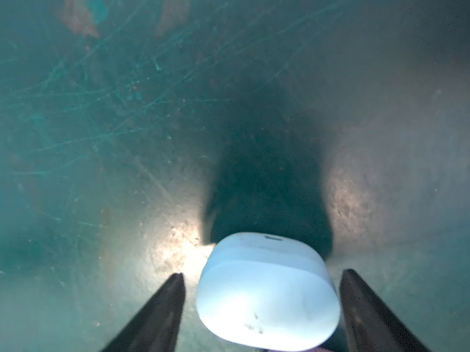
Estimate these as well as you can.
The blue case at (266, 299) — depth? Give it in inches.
3.3 inches
